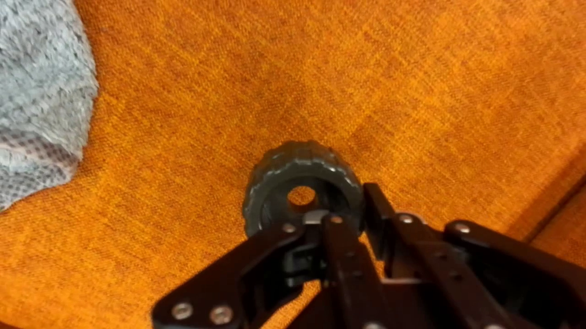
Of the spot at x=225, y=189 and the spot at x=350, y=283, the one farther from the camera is the spot at x=225, y=189.
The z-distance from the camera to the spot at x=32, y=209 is 21 cm.
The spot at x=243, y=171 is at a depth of 21 cm.
